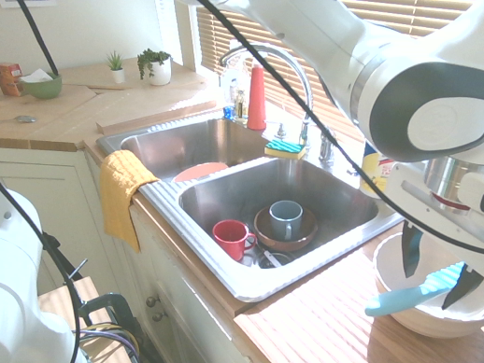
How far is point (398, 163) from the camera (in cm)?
46.1
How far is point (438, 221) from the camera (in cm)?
43.0
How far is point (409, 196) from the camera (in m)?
0.461
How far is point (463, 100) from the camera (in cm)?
28.1
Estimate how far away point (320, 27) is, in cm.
35.0
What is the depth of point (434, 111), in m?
0.285
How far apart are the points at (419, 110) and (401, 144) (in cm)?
3.0
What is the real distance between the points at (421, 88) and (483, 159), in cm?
11.3
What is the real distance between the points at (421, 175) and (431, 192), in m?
0.023
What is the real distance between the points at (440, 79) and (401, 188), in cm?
20.9
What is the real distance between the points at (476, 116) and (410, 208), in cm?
18.8
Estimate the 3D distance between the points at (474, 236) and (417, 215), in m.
0.079
